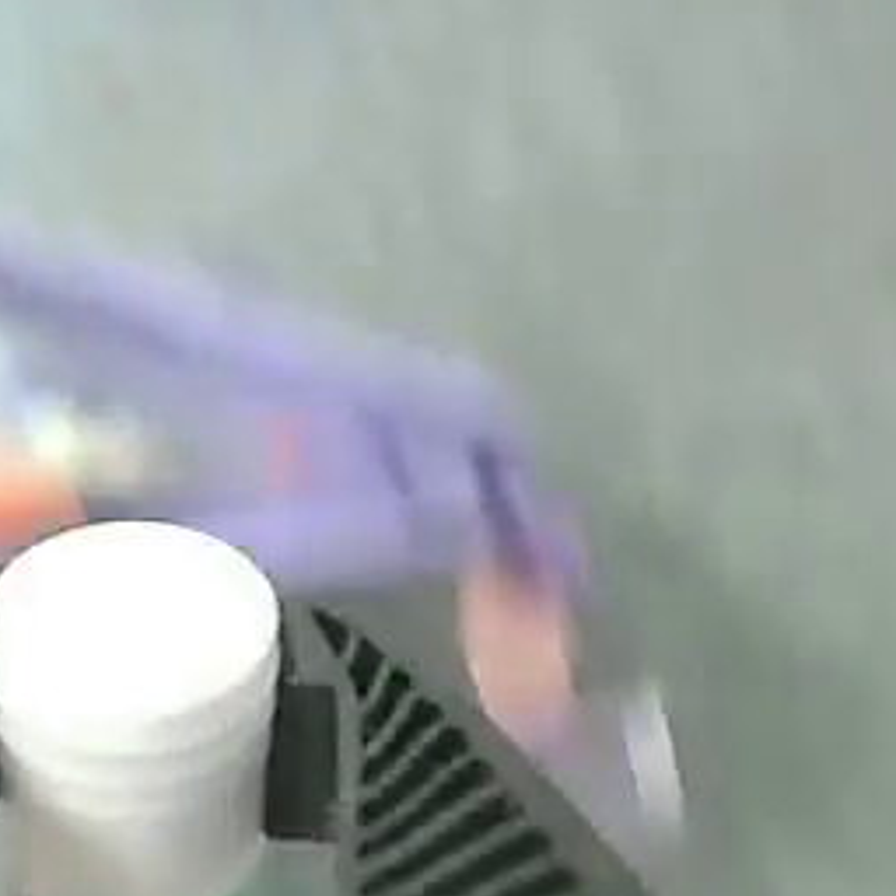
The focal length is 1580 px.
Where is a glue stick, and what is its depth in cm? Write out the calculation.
Position in the image: (124, 631)
Endpoints: (15, 869), (253, 869)
Span in the image = 253 - 15 = 238 px
Actual span ≈ 1.9 cm
Distance = focal length × actual span / span in the image = 1580 × 1.9 / 238 = 12.6 cm
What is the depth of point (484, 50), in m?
0.497
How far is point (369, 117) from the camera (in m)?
0.486
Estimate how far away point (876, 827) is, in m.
0.345
